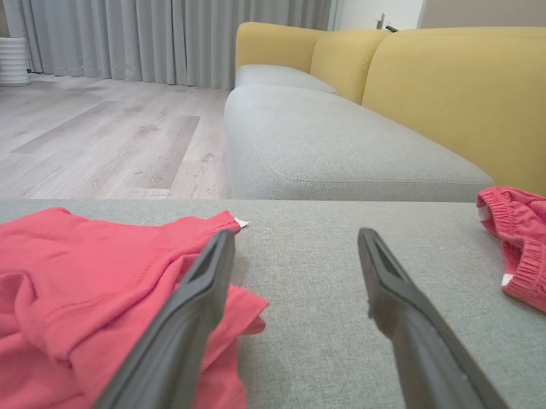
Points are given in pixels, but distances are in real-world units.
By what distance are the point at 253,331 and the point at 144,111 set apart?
7.623 feet

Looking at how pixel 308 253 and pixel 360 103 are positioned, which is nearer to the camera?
pixel 308 253

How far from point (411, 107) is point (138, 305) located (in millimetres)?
1186

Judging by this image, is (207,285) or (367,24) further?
(367,24)

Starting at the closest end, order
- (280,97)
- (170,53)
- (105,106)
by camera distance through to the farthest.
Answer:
(280,97), (105,106), (170,53)

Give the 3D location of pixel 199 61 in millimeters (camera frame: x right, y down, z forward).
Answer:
(-752, -1478, 3289)

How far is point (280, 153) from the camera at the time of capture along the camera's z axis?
25.04 inches

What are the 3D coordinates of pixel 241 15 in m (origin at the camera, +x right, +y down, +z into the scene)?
(-0.308, -1.884, 3.137)

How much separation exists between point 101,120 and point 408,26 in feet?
6.109

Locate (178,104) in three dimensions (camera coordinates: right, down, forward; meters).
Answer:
(-0.737, -0.784, 2.495)

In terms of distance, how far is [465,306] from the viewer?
0.736 feet

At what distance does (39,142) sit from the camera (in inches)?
59.10

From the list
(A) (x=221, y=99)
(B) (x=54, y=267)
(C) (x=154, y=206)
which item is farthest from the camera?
(A) (x=221, y=99)

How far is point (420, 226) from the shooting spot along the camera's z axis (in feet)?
1.118

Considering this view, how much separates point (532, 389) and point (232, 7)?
361.7cm

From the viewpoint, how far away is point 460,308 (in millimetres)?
222

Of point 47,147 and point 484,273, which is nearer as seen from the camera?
point 484,273

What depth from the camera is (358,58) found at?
5.198ft

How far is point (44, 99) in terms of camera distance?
224.9 centimetres

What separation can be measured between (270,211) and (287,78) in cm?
172.6

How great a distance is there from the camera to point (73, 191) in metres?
1.117

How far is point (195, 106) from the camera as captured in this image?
2.477m

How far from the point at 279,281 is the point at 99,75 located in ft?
12.269
